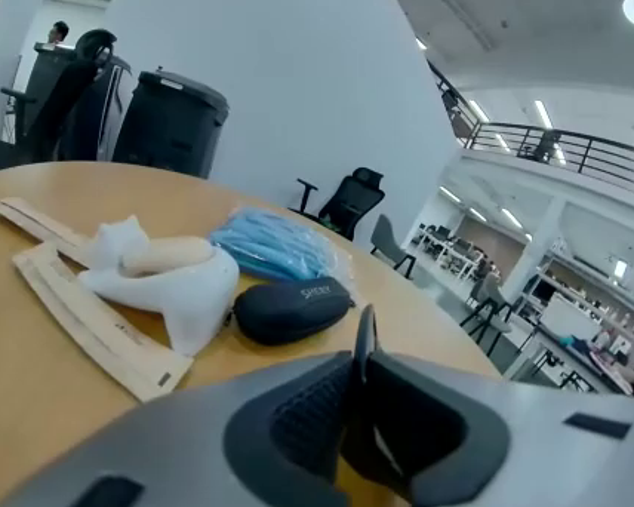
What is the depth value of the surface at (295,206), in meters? I'd say 2.16 m.
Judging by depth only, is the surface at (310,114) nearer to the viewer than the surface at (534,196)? yes
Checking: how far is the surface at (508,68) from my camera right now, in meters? I'd estimate 2.95 m.
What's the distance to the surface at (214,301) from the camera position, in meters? The depth is 0.18 m.
